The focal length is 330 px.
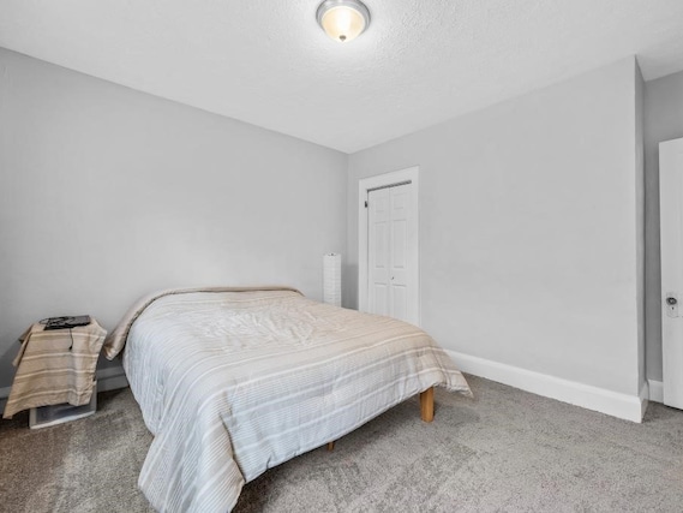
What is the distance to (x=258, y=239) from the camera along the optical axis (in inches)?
147

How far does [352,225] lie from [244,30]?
2.71 meters

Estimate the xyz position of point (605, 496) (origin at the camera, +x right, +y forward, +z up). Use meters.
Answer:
(1.26, 1.51, -1.14)

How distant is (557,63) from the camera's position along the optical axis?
238 cm

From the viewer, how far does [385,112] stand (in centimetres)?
328

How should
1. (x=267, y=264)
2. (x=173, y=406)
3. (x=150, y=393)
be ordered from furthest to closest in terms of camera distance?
(x=267, y=264)
(x=150, y=393)
(x=173, y=406)

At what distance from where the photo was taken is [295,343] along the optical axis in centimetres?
187

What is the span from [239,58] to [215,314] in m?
1.93

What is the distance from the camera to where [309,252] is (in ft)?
13.7

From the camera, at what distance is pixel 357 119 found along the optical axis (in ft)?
11.4

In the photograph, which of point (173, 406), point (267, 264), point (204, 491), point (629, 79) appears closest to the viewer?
point (204, 491)

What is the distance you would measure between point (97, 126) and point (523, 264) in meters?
3.82

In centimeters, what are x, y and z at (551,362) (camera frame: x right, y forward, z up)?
(174, 266, -87)

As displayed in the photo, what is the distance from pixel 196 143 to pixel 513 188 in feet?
10.00

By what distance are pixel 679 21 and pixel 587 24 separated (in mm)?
543

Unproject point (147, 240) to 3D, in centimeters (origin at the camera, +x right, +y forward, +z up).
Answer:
(-174, 305, 14)

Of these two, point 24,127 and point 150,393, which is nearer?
point 150,393

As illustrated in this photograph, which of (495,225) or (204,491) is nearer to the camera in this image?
(204,491)

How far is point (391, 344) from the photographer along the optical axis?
6.58 ft

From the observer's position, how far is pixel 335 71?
2.57m

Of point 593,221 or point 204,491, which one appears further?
point 593,221

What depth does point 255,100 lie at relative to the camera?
3111 millimetres

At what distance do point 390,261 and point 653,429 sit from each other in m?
2.66
